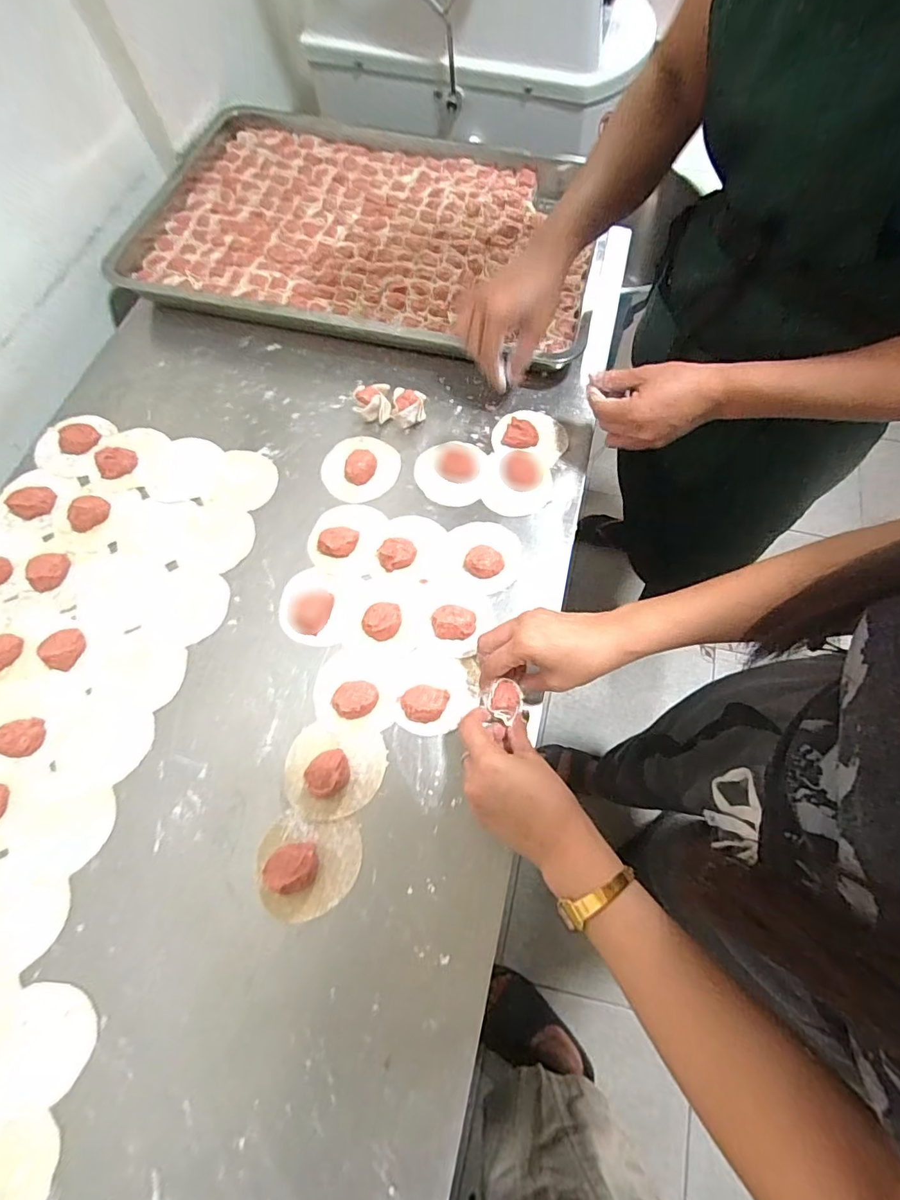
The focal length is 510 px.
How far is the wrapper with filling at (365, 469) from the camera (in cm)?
56.2
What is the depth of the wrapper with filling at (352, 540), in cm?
52.4
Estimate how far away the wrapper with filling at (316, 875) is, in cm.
41.0
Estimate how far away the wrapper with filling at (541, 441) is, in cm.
59.3
